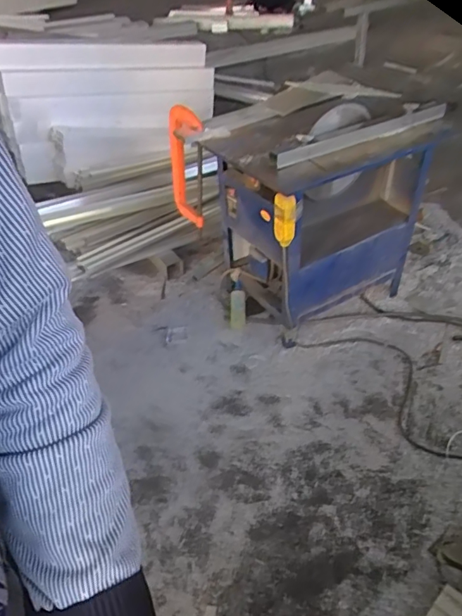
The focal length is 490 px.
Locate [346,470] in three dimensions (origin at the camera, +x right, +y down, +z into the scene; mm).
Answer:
(310, 435, 1293)

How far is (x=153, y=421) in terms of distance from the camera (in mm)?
1406

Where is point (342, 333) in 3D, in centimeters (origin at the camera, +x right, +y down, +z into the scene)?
(37.1, 8.6, 163.1)

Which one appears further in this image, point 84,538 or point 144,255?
point 144,255

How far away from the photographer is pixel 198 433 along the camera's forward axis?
1.38 m

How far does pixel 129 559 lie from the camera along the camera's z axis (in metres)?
0.31

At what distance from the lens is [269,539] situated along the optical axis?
1168mm

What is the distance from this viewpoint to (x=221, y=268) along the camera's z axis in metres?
1.77

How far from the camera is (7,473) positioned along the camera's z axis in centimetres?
30.4

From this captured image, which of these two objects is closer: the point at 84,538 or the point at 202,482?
the point at 84,538

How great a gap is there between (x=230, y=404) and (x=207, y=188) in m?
0.83

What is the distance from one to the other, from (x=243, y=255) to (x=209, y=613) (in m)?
1.05

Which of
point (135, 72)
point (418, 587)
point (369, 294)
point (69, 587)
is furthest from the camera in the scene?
point (135, 72)

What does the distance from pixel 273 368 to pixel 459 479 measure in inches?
23.55

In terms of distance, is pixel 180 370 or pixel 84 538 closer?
pixel 84 538

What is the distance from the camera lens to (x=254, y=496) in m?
1.25

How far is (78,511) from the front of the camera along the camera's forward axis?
0.30 m

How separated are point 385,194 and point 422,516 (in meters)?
0.96

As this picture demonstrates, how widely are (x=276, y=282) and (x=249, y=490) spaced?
0.65 m

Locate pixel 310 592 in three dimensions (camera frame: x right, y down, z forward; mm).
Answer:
(181, 646, 1080)

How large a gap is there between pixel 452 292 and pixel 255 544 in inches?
43.71

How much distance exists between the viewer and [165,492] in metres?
1.26

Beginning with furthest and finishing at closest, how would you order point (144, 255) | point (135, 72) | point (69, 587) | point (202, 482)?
1. point (135, 72)
2. point (144, 255)
3. point (202, 482)
4. point (69, 587)
